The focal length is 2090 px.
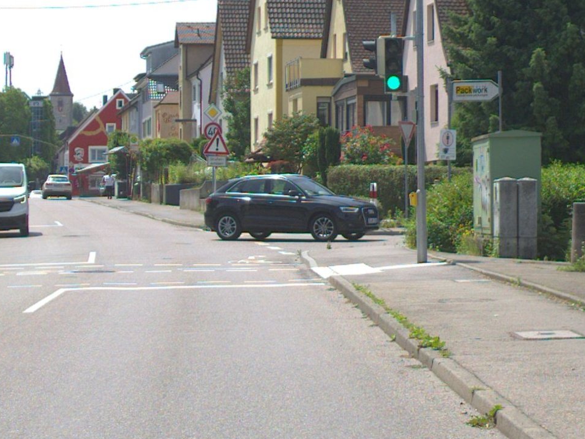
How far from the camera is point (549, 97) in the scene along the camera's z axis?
58101 mm

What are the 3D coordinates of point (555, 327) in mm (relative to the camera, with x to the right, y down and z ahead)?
(2289, 937, 18196)

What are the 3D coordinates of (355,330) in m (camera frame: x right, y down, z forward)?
(0.61, 1.06, 20.05)

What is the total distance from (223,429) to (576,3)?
4650 centimetres

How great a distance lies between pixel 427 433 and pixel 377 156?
54.9 meters

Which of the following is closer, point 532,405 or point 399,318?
point 532,405

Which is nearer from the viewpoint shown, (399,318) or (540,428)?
(540,428)

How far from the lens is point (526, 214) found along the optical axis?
116ft

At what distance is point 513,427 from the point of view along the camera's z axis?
1184cm

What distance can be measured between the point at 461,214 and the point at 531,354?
24.4 m

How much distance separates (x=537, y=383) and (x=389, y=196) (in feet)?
141

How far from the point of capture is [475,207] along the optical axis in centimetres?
4028

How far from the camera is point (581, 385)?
1339cm

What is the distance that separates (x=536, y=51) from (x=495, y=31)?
1305mm

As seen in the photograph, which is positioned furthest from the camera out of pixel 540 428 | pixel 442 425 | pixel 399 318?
pixel 399 318

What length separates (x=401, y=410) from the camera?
42.8ft

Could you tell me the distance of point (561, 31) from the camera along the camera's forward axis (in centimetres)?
5785

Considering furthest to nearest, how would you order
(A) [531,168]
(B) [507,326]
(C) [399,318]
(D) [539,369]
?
1. (A) [531,168]
2. (C) [399,318]
3. (B) [507,326]
4. (D) [539,369]

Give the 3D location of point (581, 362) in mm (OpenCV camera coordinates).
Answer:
(2045, 1006, 14818)

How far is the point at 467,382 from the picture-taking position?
560 inches

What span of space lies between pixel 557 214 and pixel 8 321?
16.0 meters

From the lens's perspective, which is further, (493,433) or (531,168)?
(531,168)

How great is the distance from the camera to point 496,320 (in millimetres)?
19203
